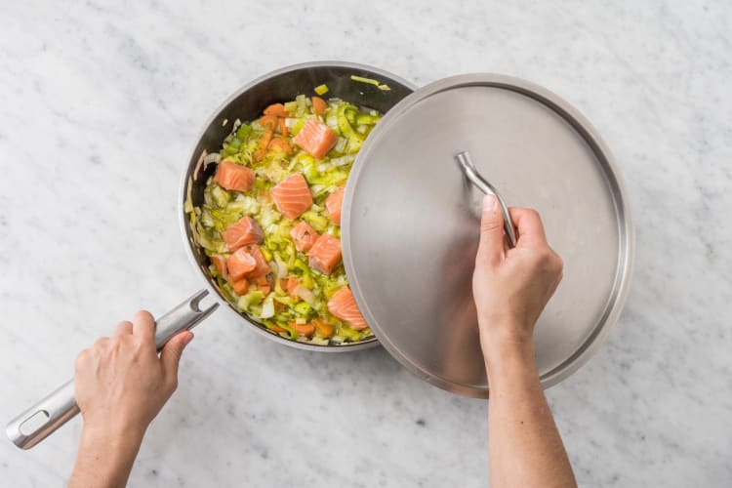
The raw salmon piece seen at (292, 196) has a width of 42 mm.
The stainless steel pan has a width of 245 mm.
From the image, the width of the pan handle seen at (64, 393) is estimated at 29 mm.
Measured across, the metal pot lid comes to 268 mm.
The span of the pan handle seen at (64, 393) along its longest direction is 223 mm.
